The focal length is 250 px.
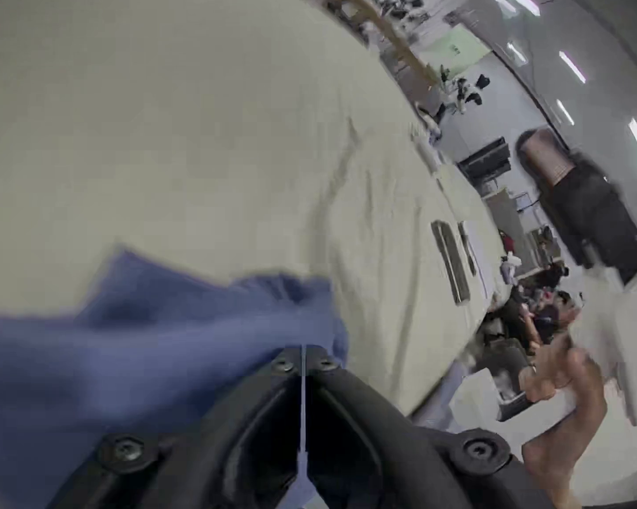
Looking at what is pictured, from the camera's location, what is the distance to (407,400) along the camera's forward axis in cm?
23.8

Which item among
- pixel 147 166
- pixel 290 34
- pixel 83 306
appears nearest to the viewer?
pixel 83 306

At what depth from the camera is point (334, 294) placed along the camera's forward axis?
21.8cm

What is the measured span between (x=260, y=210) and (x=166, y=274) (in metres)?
0.093

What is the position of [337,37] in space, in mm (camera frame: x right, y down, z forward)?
(74, -675, 590)

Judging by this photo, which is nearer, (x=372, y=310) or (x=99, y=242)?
(x=99, y=242)

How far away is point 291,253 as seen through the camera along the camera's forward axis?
0.635ft

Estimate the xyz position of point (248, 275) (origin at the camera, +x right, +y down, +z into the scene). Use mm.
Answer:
(-46, 14, 160)

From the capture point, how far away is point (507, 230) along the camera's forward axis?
8.982ft

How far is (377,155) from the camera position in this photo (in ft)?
1.221

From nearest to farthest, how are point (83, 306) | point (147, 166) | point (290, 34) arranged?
point (83, 306)
point (147, 166)
point (290, 34)

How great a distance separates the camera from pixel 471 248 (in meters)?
0.579

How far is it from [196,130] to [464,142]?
16.663 feet

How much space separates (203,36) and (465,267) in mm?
611

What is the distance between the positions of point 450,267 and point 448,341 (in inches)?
5.87

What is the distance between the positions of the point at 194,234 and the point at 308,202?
0.373 ft

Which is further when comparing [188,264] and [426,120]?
[426,120]

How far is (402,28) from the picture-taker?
109.82 inches

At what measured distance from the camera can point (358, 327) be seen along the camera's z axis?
0.228 metres

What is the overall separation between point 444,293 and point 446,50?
218.00 inches

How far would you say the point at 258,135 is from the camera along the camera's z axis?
204mm

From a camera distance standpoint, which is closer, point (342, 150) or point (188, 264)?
point (188, 264)

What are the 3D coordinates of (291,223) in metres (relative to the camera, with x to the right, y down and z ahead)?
(-0.022, -0.025, 0.203)
